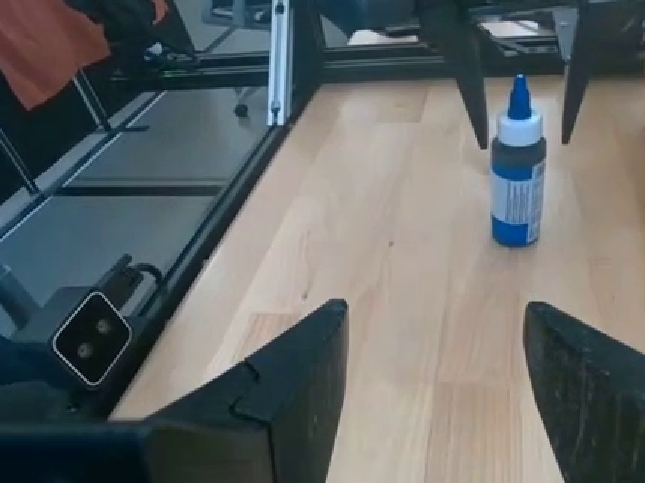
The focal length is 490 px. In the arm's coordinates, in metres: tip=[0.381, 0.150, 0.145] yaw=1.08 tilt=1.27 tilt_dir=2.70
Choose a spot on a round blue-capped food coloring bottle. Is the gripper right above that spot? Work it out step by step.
Round blue-capped food coloring bottle: pixel (517, 161)
Spot straight below the gripper: below the picture
Error right in the picture ≈ 0.056 m
Error up in the picture ≈ 0.199 m
Picture right, in the arm's axes = (cos(yaw), sin(yaw)) = (cos(1.08), sin(1.08)) = (0.471, 0.882)
Picture up, in the arm's axes = (-sin(yaw), cos(yaw)) = (-0.882, 0.471)
Move = error right × picture right + error up × picture up = 0.056 × (0.471, 0.882) + 0.199 × (-0.882, 0.471) = (-0.149, 0.143) m
Goal = tip + move = (0.381, 0.150) + (-0.149, 0.143) = (0.232, 0.293) m
Distance to move = √((-0.149)² + 0.143²) = 0.207 m
Lined up (within 0.02 m)? 0.207 ≥ 0.02, so no
